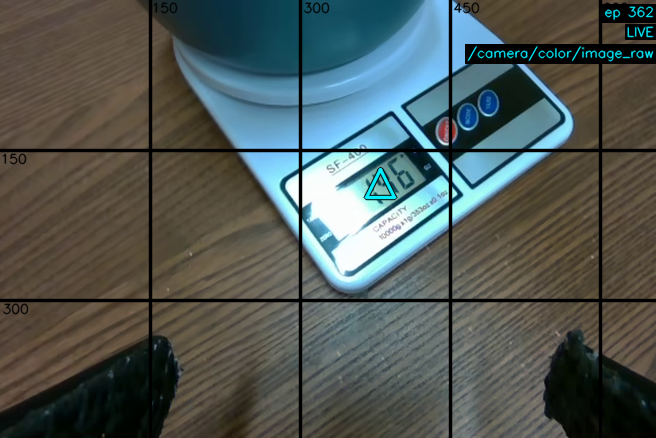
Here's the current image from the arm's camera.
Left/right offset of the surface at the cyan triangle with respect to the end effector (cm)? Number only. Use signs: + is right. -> +0.6
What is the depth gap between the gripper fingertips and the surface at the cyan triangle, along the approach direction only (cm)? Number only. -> 10.4
